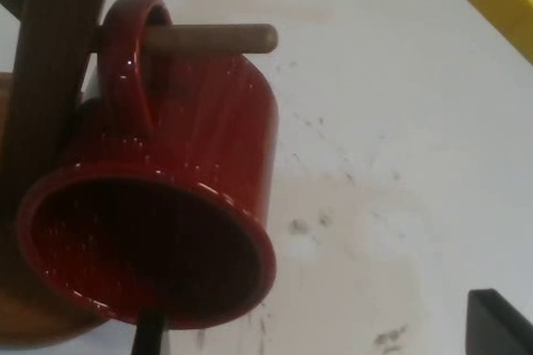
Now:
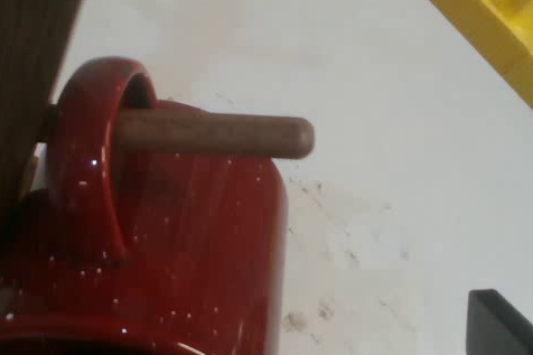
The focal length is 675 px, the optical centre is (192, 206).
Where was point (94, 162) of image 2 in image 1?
[129, 63]
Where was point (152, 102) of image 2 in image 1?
[168, 23]
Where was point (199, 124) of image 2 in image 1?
[200, 32]
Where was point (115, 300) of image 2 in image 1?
[147, 156]
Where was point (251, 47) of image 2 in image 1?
[261, 5]
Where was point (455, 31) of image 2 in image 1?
out of view
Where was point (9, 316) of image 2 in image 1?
[77, 164]
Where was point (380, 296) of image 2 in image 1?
[373, 209]
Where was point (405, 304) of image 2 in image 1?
[395, 215]
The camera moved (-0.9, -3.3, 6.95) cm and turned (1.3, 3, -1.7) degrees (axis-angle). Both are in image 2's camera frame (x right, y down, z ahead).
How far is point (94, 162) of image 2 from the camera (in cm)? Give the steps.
Same point in image 1: (129, 63)
Lens distortion: small
Corrected for the turn = (129, 63) rotated by (-1.3, -3, 1.7) degrees = (98, 76)
Disparity in y = 76 - 162 = -86 px
Pixels from centre = 76 - 206 = -130 px
Depth = (focal length * move down - pixels from centre * move ahead) / disparity = (675 * (-3.3) - (-130) * 6.95) / (-86) = (-2227.5 - (-903.5)) / (-86) = -1324 / (-86) = 15.4 cm
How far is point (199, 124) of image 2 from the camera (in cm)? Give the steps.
Same point in image 1: (200, 32)
Lens distortion: small
Corrected for the turn = (200, 32) rotated by (-1.3, -3, 1.7) degrees = (170, 48)
Disparity in y = 48 - 124 = -76 px
Pixels from centre = 48 - 206 = -158 px
Depth = (focal length * move down - pixels from centre * move ahead) / disparity = (675 * (-3.3) - (-158) * 6.95) / (-76) = (-2227.5 - (-1098.1)) / (-76) = -1129.4 / (-76) = 14.9 cm
